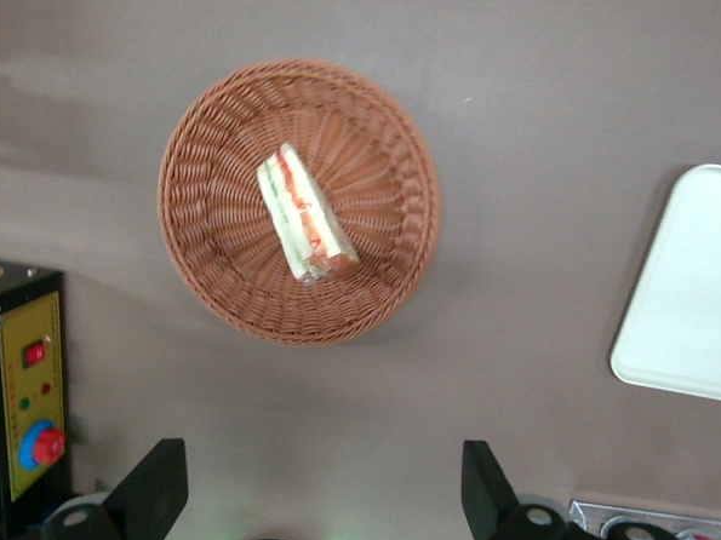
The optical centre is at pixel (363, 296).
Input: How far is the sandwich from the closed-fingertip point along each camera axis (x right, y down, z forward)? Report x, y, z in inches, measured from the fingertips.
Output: (-1.8, -5.1, 11.1)
